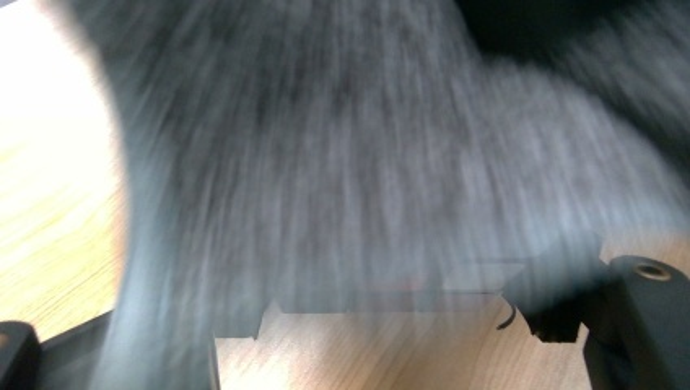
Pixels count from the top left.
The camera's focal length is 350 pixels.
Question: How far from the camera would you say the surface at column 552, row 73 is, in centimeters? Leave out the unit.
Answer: 6.2

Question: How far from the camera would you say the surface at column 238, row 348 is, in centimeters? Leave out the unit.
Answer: 14.3

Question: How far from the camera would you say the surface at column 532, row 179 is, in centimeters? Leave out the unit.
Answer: 5.8

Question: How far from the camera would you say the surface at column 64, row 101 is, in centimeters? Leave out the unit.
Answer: 24.2

